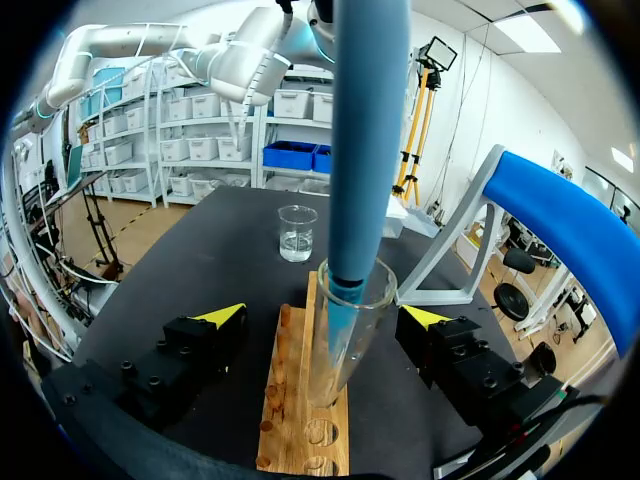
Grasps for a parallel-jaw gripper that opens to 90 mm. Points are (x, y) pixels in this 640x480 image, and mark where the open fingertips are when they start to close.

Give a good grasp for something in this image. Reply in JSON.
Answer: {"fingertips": [[270, 233], [321, 239]]}

